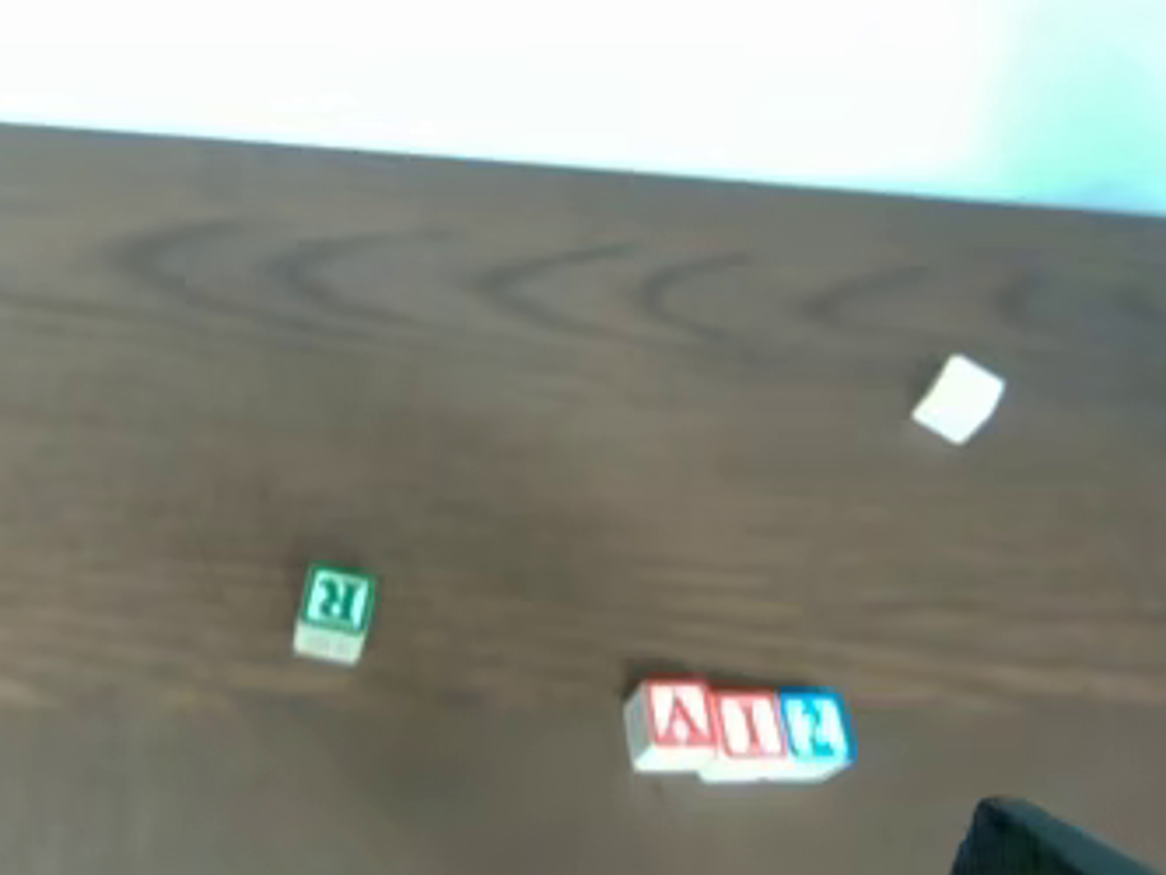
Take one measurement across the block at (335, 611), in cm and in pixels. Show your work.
Real size ~ 3.8 cm
Opposite edges: (324, 658), (345, 573)
Size in the image = sqrt((345 - 324)**2 + (658 - 573)**2) = 88 px
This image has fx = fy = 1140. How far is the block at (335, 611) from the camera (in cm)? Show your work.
Distance = focal length * real size / size in the image = 1140 * 3.8 / 88 = 49.2 cm
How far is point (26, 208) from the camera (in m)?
0.622
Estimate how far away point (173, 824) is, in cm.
46.0
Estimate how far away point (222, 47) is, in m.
0.643
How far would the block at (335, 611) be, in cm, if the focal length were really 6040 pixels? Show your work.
Distance = focal length * real size / size in the image = 6040 * 3.8 / 88 = 260.8 cm
